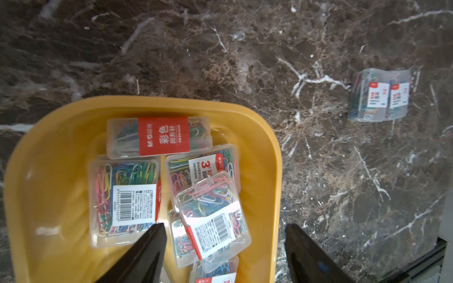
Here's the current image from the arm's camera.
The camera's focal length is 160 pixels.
lateral and vertical gripper move to the yellow tray at column 44, row 191	10.1 cm to the left / 2.4 cm up
the yellow tray at column 44, row 191 forward separation from the jaw tips along the tool axis	0.5 cm
